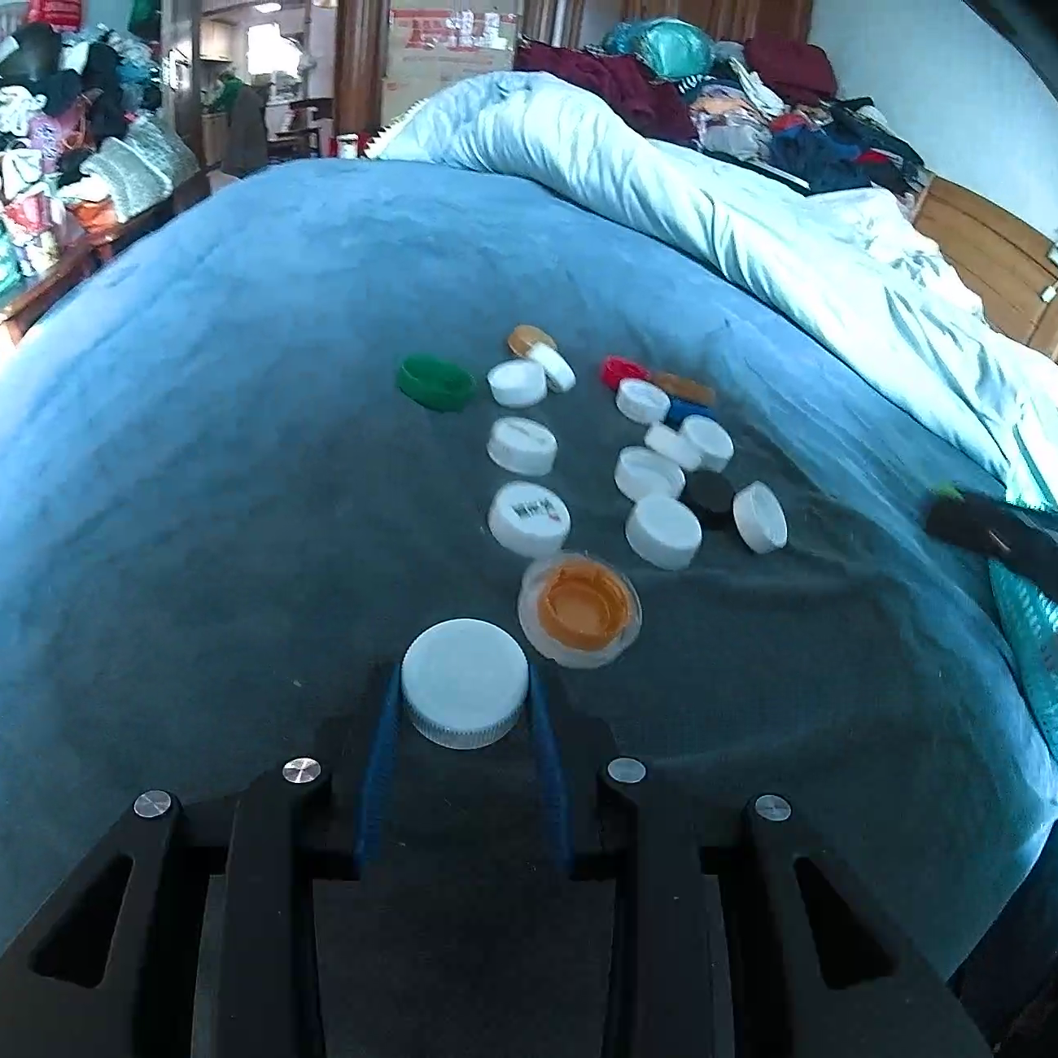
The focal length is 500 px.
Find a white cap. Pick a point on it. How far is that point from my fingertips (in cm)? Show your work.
Where the fingertips would meet: at (457, 683), depth ≈ 13.1 cm
White cap: at (464, 670), depth ≈ 11.7 cm
Ahead = object depth − fingertip depth = 11.7 − 13.1 = -1.4 cm
Right of the fingertips ≈ 0.2 cm
Down from the fingertips ≈ -0.7 cm
Distance = √(ahead² + right² + down²) = √((-1.4)² + 0.2² + (-0.7)²) = 1.6 cm
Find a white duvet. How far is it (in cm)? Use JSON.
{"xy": [839, 262], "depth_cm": 49.1}
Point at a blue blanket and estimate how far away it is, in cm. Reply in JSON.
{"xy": [161, 553], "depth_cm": 16.9}
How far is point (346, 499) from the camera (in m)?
0.20
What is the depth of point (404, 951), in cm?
9.5
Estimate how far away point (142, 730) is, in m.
0.12
